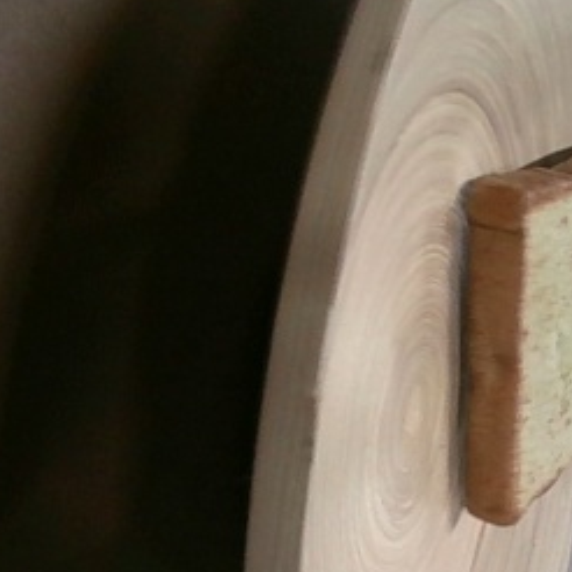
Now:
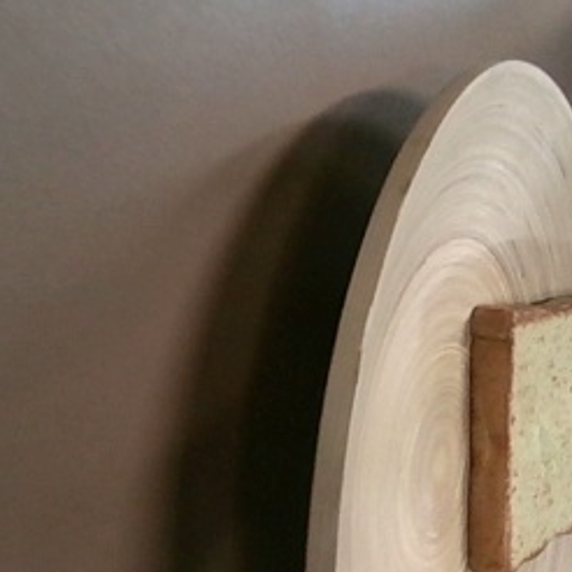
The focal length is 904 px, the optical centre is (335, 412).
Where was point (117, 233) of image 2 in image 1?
out of view
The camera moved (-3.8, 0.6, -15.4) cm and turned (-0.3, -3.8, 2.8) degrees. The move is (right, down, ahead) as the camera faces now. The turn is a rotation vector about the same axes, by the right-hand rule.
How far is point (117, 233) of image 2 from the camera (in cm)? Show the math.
Match in image 1: out of view, so can't triangulate
Estimated depth ≈ 19.3 cm
